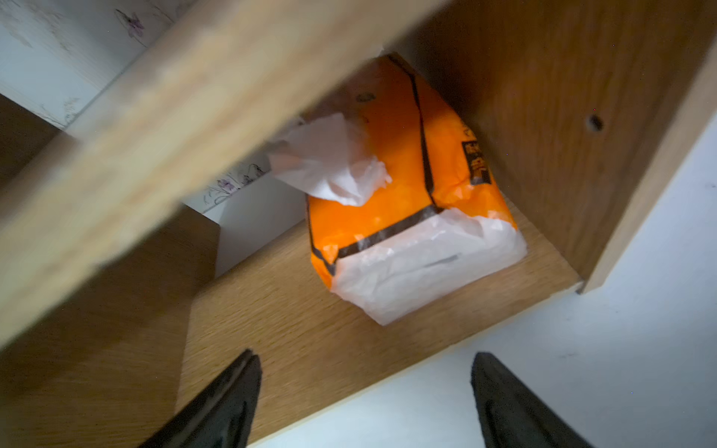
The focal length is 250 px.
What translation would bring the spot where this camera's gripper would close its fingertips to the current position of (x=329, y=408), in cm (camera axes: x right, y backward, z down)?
(-1.9, -6.0, 5.6)

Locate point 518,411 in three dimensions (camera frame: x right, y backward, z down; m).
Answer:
(0.044, -0.069, 0.049)

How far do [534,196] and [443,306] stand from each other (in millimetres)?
74

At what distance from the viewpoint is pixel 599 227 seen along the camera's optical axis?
0.319 ft

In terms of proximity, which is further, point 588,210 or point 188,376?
point 188,376

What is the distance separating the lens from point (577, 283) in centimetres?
12.9

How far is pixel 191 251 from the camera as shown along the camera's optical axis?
0.925ft

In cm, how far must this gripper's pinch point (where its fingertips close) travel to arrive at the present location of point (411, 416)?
7.7

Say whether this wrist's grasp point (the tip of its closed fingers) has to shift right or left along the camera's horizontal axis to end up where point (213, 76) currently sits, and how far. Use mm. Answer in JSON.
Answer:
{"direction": "left", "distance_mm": 28}

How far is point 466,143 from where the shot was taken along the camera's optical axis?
0.397 ft

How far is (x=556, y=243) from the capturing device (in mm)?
134

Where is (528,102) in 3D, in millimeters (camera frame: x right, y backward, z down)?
(68, -101, -45)

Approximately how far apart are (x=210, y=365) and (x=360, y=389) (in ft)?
0.472

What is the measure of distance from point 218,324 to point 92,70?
12.98 inches

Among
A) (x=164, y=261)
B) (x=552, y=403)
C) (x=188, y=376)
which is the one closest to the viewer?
(x=552, y=403)

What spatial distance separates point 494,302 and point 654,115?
104 millimetres

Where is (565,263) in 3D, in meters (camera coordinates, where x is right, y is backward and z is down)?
(0.110, -0.134, 0.020)

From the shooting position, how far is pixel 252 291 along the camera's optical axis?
0.231 metres

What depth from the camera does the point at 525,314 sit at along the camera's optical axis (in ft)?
0.455

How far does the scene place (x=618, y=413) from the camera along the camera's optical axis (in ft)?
0.362

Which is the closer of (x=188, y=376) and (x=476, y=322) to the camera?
(x=476, y=322)

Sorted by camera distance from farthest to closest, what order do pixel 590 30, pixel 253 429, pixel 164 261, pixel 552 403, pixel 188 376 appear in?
pixel 164 261 → pixel 188 376 → pixel 253 429 → pixel 552 403 → pixel 590 30

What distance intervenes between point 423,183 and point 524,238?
0.240 feet

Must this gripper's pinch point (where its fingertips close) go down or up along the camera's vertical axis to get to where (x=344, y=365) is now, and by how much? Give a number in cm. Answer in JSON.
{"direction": "down", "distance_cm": 3.4}

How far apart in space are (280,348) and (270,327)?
2.1 cm

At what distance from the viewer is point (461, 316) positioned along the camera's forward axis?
145mm

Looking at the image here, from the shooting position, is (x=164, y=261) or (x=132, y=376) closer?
(x=132, y=376)
